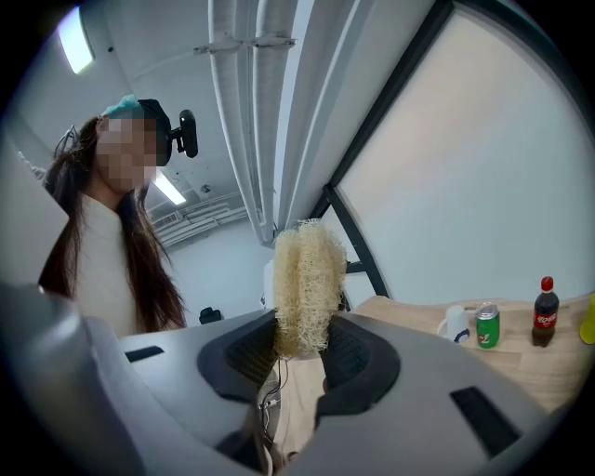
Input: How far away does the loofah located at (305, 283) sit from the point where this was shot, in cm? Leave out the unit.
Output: 9.8
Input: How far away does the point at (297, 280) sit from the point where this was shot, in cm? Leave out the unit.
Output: 9.9
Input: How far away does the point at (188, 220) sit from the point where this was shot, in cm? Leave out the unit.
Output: 235.2
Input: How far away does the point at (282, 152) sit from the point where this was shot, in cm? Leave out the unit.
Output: 99.4
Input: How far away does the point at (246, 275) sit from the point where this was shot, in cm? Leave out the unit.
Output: 254.1
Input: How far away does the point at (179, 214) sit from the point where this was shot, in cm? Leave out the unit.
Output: 225.8
